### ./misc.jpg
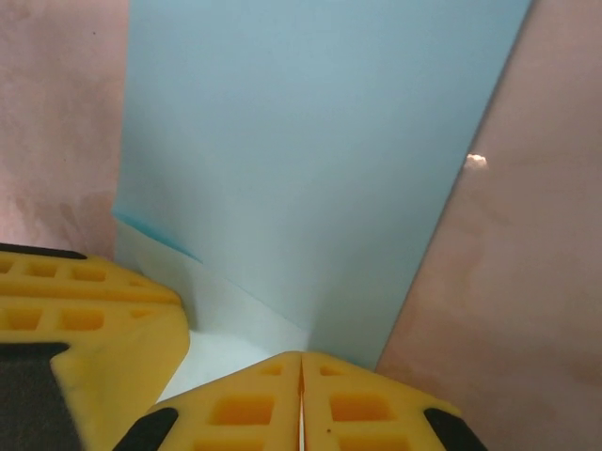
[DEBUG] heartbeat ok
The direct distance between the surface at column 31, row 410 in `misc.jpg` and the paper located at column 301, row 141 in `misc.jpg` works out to 3 inches.
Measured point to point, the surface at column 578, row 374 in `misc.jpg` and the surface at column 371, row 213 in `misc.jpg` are 2 inches apart.
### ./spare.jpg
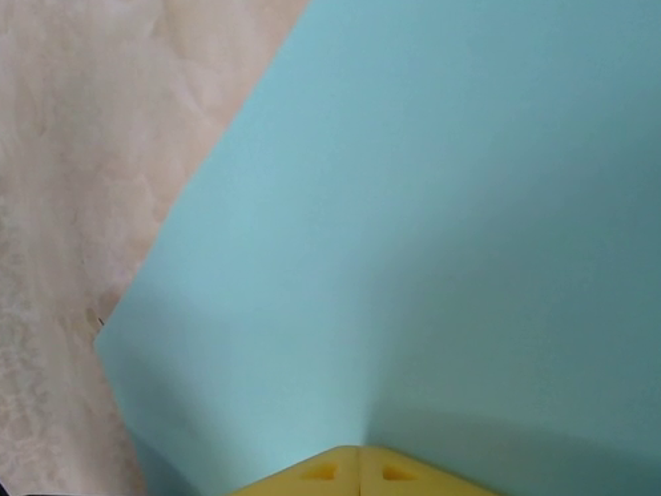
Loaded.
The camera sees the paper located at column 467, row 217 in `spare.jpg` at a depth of 3 inches.
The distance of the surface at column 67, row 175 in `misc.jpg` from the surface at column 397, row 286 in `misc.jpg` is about 5 inches.
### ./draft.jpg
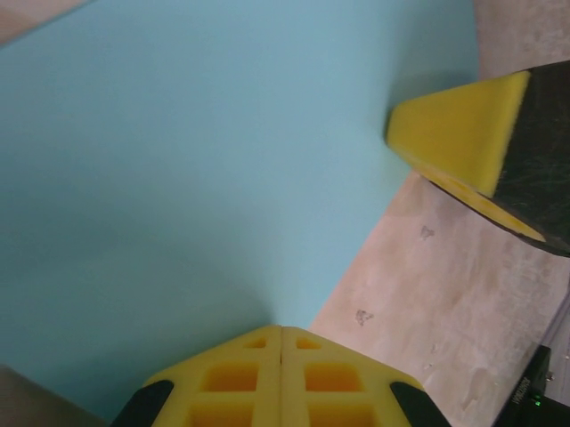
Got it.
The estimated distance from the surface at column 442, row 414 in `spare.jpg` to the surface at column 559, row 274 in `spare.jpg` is 1 inch.
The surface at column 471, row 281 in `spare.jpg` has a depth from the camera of 3 inches.
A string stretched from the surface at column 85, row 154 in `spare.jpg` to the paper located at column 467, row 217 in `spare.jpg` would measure 5 inches.
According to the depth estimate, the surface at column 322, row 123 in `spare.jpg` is 3 inches from the camera.
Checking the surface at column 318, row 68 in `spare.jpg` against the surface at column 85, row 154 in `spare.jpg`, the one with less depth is the surface at column 318, row 68 in `spare.jpg`.
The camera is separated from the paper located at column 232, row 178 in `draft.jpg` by 3 inches.
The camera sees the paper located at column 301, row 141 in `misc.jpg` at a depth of 3 inches.
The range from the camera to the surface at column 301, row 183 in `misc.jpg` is 3 inches.
